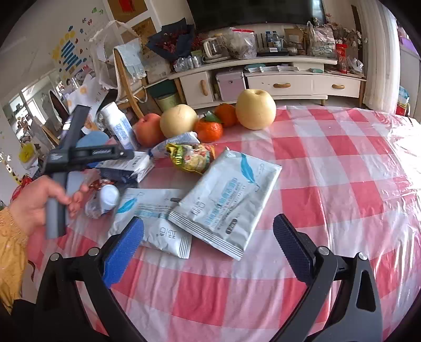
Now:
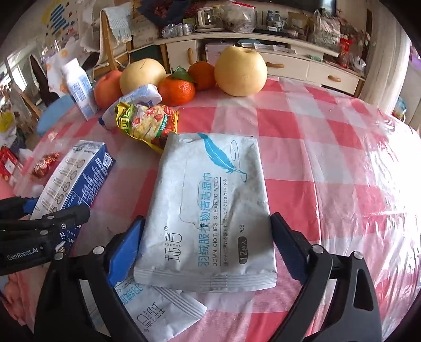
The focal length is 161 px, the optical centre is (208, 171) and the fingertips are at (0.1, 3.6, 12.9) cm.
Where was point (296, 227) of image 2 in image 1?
[307, 218]
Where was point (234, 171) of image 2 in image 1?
[253, 183]
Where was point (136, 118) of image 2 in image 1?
[187, 156]
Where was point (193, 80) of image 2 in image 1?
[220, 120]
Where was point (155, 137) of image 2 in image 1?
[204, 168]
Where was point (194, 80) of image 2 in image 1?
[221, 120]
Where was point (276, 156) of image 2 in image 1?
[289, 172]
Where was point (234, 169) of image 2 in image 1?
[254, 182]
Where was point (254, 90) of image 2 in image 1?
[268, 123]
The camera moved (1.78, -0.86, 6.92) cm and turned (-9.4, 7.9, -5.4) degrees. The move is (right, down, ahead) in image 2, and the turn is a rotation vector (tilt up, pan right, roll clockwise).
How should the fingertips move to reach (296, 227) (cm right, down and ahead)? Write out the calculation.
Match in image 1: (307, 218)
Lens distortion: too large to triangulate
Estimated depth ≈ 11.0 cm
Right of the camera ≈ 7.1 cm
Down from the camera ≈ 4.5 cm
From the fingertips = (right, down, depth) − fingertips = (7.1, 4.5, 11.0) − (0.1, 3.6, 12.9) = (7.0, 0.9, -1.9) cm
If I closed now, would that point be between the fingertips? no
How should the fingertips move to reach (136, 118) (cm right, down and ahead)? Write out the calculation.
Match in image 1: (187, 156)
Lens distortion: too large to triangulate
Estimated depth ≈ 15.1 cm
Right of the camera ≈ -7.5 cm
Down from the camera ≈ -5.6 cm
From the fingertips = (right, down, depth) − fingertips = (-7.5, -5.6, 15.1) − (0.1, 3.6, 12.9) = (-7.6, -9.2, 2.2) cm
If I closed now, would that point be between the fingertips? no
